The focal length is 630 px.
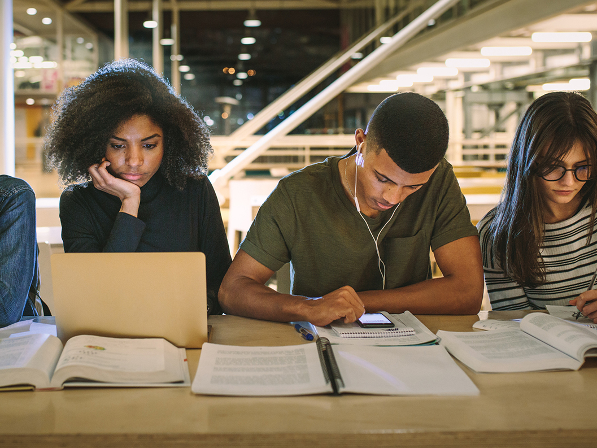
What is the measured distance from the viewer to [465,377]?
3.65 ft

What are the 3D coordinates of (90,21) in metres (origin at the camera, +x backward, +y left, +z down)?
(-15.60, 5.32, -5.18)

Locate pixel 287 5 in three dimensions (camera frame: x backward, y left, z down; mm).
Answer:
(-15358, 279, -5309)

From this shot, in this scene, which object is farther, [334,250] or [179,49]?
[179,49]

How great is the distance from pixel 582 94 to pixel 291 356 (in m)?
1.23

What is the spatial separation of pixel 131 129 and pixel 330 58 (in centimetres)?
1429

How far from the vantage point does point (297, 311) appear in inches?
56.2

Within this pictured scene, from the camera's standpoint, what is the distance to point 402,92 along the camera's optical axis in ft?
5.19

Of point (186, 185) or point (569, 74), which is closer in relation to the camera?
point (186, 185)

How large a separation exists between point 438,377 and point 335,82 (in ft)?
11.3

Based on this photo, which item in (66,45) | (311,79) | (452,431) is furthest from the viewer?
(66,45)

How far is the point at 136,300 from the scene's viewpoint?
1232mm

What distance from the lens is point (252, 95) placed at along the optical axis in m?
15.3

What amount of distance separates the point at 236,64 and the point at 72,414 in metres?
15.3

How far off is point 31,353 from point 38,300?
729 mm

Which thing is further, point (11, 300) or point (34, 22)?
point (34, 22)

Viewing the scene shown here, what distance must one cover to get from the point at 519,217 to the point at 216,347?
3.20 ft

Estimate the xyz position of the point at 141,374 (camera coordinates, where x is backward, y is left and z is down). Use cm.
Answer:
(-105, 27, 26)

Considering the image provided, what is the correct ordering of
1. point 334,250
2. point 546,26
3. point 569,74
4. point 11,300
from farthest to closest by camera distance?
1. point 569,74
2. point 546,26
3. point 334,250
4. point 11,300

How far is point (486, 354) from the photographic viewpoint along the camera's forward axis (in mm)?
1235

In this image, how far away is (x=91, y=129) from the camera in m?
1.79

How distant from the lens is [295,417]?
36.5 inches

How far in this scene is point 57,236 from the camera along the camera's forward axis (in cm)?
261
